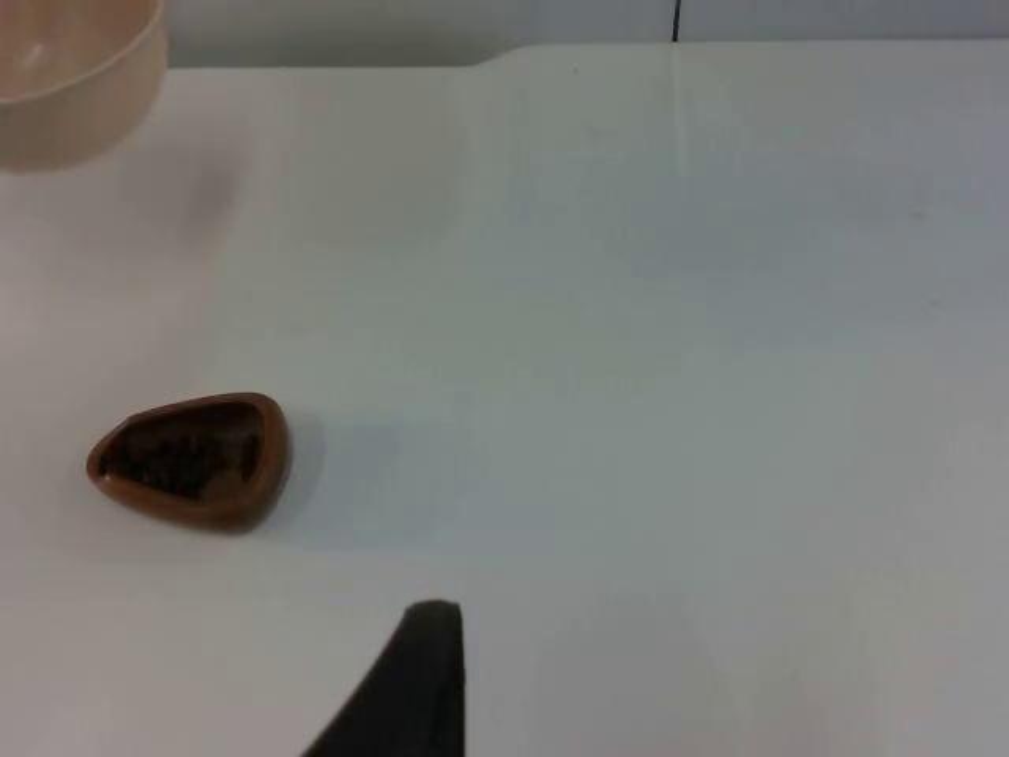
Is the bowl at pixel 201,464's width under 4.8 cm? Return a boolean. false
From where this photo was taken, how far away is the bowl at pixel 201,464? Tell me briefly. It's about 48.0 cm away.
